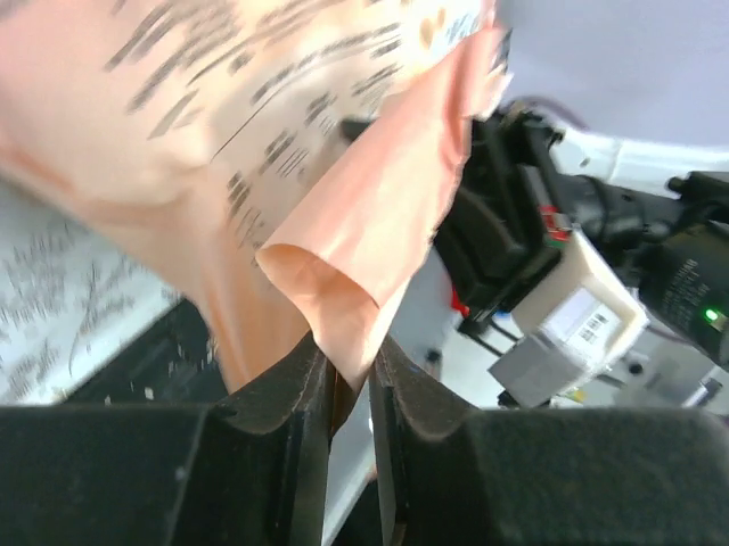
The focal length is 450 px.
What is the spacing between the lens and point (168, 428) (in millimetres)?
33

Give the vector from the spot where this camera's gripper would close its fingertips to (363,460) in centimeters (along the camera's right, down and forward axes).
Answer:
(1.5, 28.2, 58.1)

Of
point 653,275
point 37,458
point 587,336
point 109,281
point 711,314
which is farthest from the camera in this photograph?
point 109,281

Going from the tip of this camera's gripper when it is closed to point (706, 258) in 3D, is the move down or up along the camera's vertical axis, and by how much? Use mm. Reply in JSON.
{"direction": "up", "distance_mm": 26}

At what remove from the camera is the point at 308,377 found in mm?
94

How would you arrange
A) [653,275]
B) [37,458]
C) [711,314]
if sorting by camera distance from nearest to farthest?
[37,458], [711,314], [653,275]

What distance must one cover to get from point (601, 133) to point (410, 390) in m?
0.79

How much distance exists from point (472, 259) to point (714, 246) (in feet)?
0.35

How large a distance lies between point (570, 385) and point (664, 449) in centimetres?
14.6

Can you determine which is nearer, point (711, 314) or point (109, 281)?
point (711, 314)

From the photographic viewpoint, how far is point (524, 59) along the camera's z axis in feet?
2.34

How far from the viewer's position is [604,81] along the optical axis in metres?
0.67

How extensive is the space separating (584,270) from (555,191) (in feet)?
0.14

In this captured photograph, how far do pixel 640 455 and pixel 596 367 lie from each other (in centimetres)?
14.8

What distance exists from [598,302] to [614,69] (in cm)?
64.0

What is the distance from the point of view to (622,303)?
0.575 feet

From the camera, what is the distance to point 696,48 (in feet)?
1.93

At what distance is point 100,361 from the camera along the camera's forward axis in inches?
10.21

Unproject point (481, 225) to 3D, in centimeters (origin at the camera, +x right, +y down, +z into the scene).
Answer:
(5.9, -2.4, 21.1)

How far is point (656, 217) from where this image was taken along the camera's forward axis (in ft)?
0.77

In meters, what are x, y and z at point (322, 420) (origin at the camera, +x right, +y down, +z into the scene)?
(-0.007, 0.030, 0.093)

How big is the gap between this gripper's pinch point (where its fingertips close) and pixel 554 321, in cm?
7.9

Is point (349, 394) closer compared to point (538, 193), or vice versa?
point (349, 394)

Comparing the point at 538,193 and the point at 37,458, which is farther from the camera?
the point at 538,193

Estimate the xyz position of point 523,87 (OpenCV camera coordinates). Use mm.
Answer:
(280, -318, 740)

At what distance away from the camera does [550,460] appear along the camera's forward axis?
31 mm

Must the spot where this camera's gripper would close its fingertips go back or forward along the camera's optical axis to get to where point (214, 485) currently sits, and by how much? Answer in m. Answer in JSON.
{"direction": "back", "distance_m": 0.114}
